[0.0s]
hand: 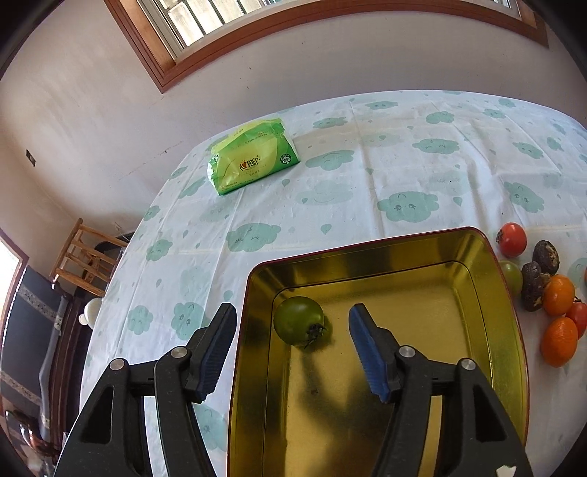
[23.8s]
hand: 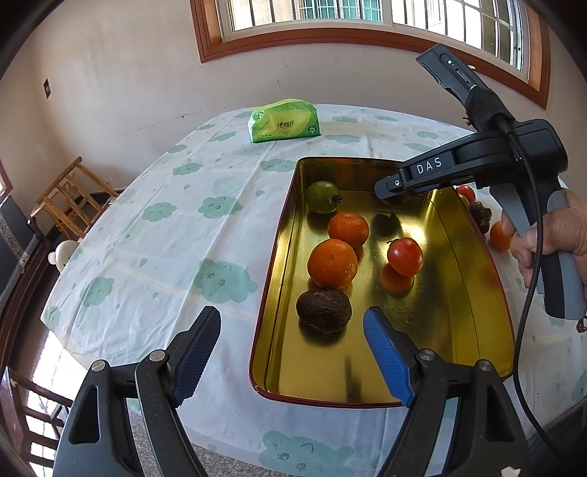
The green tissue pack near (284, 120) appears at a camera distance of 38cm.
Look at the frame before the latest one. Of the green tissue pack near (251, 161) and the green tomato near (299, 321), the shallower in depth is the green tomato.
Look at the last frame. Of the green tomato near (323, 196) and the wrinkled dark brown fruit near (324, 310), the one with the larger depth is the green tomato.
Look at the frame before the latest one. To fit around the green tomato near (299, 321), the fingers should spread 4cm.
